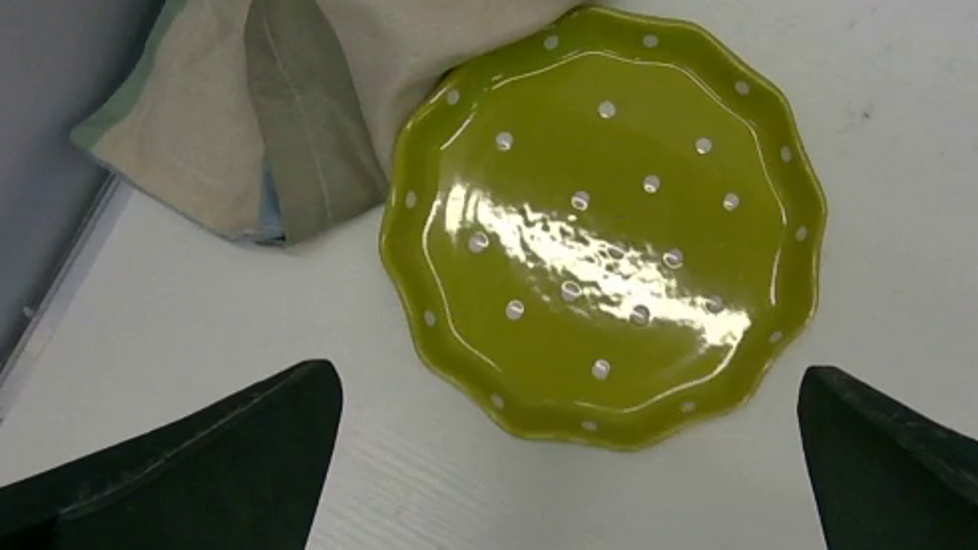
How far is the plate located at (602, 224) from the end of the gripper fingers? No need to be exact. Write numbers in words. twenty-one centimetres
